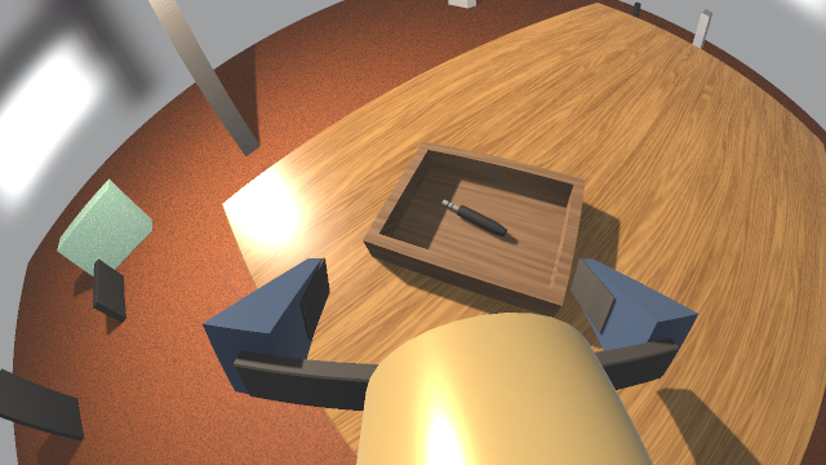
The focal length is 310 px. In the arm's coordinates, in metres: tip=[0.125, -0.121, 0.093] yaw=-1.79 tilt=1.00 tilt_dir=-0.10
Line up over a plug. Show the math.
Plug: pixel (478, 218)
Spot straight below the gripper: (461, 322)
Gap right in the picture ≈ 0.014 m
Gap up in the picture ≈ 0.065 m
Picture right, in the arm's axes = (cos(yaw), sin(yaw)) = (cos(-1.79), sin(-1.79)) = (-0.217, -0.976)
Picture up, in the arm's axes = (-sin(yaw), cos(yaw)) = (0.976, -0.217)
Move = gap right · picture right + gap up · picture up = 0.014 · (-0.217, -0.976) + 0.065 · (0.976, -0.217) = (0.060, -0.028) m
Goal = tip + move = (0.125, -0.121) + (0.060, -0.028) = (0.185, -0.149) m
Distance to move = √(0.060² + (-0.028)²) = 0.066 m
Lined up already (within 0.02 m)? 0.066 ≥ 0.02, so no
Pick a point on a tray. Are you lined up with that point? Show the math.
Tray: pixel (497, 199)
Spot straight below the gripper: (461, 322)
Gap right in the picture ≈ 0.031 m
Gap up in the picture ≈ 0.085 m
Picture right, in the arm's axes = (cos(yaw), sin(yaw)) = (cos(-1.79), sin(-1.79)) = (-0.217, -0.976)
Picture up, in the arm's axes = (-sin(yaw), cos(yaw)) = (0.976, -0.217)
Move = gap right · picture right + gap up · picture up = 0.031 · (-0.217, -0.976) + 0.085 · (0.976, -0.217) = (0.076, -0.049) m
Goal = tip + move = (0.125, -0.121) + (0.076, -0.049) = (0.201, -0.170) m
Distance to move = √(0.076² + (-0.049)²) = 0.090 m
Lined up (within 0.02 m)? 0.090 ≥ 0.02, so no
